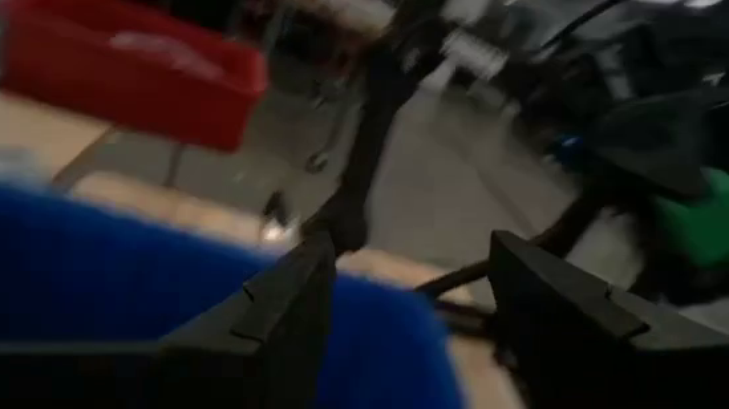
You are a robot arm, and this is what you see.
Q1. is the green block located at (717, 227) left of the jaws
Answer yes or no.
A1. No.

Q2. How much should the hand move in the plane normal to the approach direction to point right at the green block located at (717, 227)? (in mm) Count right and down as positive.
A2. [193, 61]

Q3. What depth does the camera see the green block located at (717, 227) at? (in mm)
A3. 251

